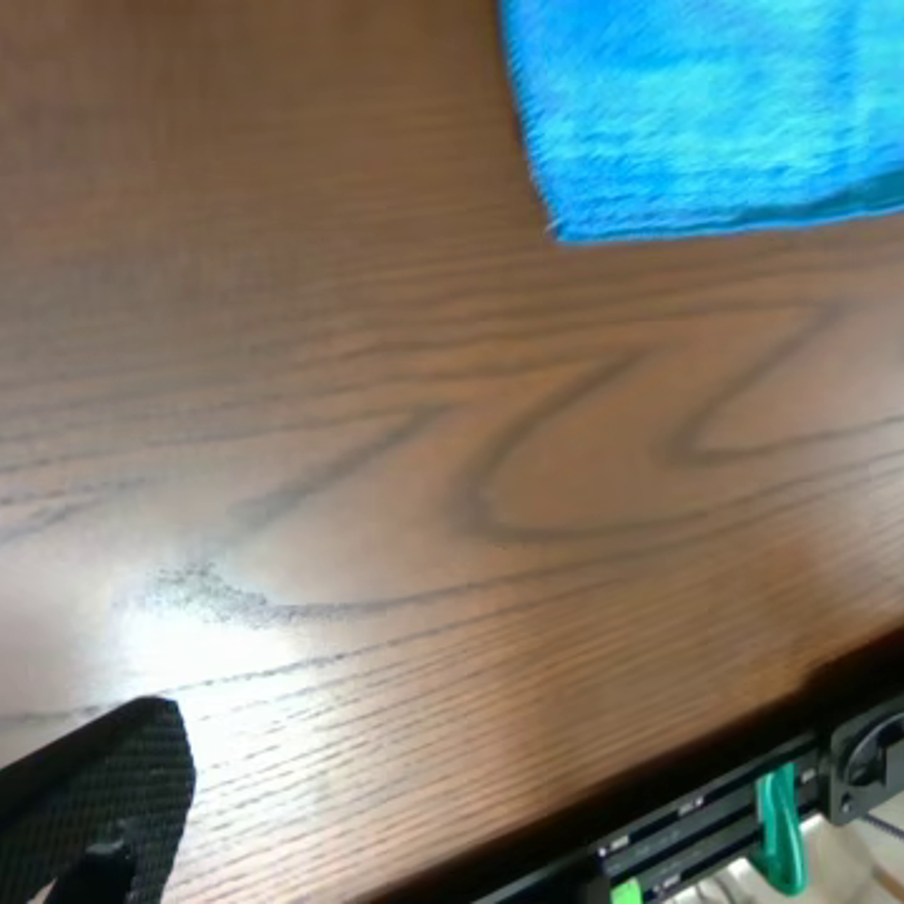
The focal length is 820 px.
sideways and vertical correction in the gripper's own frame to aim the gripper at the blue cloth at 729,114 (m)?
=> Right: 0.067 m and up: 0.052 m
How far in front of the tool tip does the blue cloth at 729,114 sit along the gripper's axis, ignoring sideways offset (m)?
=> 0.264 m
